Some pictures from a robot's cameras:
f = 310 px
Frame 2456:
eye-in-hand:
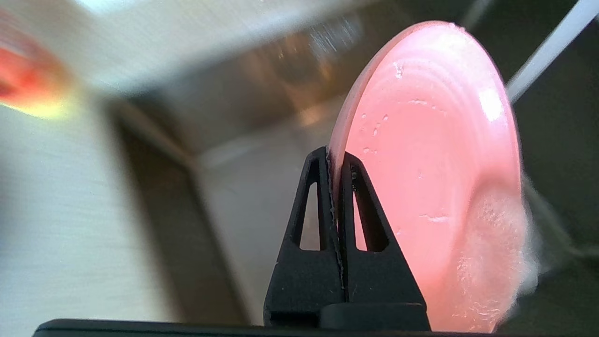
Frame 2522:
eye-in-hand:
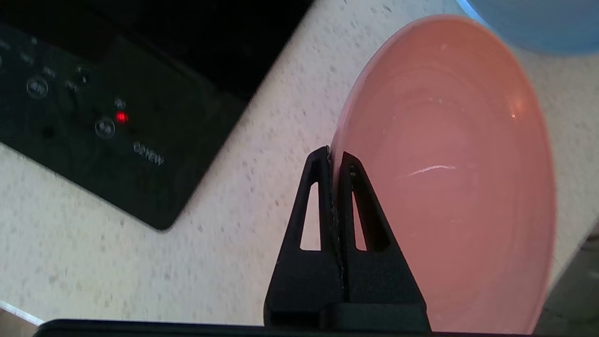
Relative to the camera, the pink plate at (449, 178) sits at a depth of twenty centimetres.
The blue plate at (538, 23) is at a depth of twenty-two centimetres.
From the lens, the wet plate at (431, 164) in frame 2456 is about nineteen centimetres away.
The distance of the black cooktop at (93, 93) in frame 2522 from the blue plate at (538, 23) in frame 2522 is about thirty-one centimetres.
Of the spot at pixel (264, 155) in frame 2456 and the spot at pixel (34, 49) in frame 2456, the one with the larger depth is the spot at pixel (264, 155) in frame 2456.
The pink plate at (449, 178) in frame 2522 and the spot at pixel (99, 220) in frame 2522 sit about twenty-three centimetres from each other.
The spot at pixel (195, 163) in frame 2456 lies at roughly forty-six centimetres from the camera.
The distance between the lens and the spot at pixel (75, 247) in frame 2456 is twenty-three centimetres.
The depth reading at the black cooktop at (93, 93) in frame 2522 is nineteen centimetres.
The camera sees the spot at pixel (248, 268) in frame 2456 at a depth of forty-four centimetres.
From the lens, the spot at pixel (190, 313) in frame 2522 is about twenty-one centimetres away.
